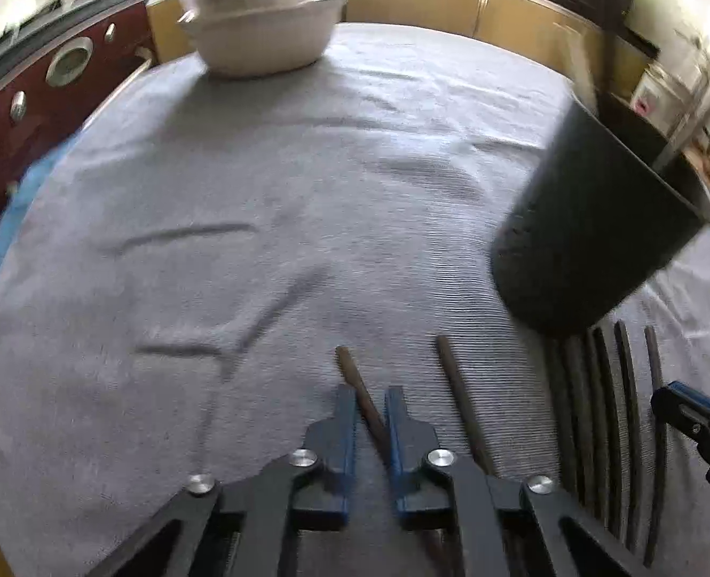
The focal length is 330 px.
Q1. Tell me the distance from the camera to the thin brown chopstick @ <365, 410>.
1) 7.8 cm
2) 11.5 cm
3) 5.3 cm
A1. 2) 11.5 cm

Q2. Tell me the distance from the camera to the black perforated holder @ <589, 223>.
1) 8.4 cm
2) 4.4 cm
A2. 1) 8.4 cm

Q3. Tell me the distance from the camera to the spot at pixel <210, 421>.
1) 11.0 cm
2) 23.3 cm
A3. 1) 11.0 cm

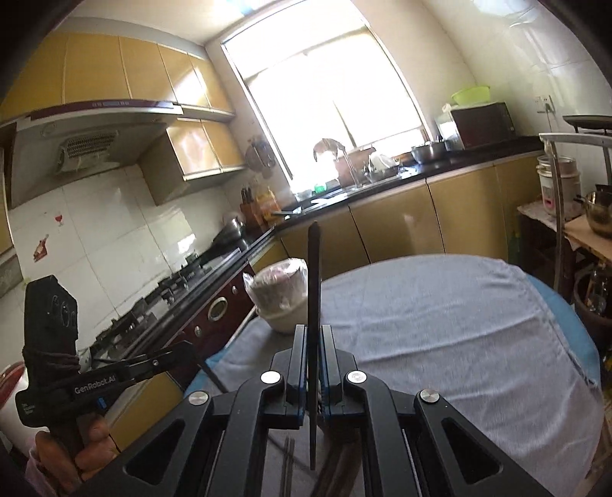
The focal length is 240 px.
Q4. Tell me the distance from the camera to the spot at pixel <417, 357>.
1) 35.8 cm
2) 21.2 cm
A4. 1) 35.8 cm

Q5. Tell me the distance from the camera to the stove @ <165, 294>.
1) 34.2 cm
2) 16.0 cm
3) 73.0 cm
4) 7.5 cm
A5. 3) 73.0 cm

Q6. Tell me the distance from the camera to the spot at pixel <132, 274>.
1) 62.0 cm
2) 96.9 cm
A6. 2) 96.9 cm

